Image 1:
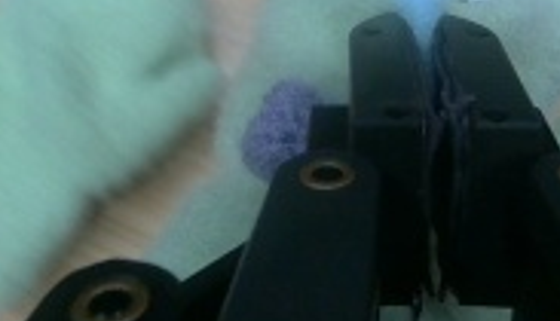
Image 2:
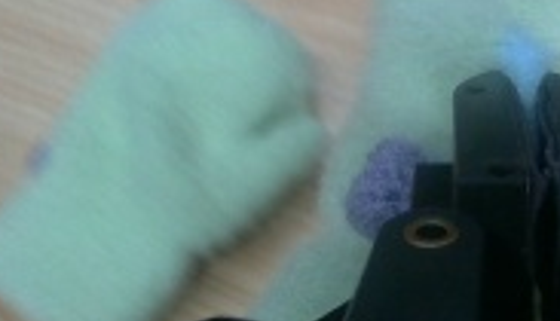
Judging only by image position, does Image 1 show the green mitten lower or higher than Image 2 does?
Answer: Higher
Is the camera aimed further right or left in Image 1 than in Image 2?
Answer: Right
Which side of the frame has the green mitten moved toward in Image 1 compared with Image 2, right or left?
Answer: Left
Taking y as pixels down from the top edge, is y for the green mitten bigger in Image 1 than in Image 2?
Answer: No
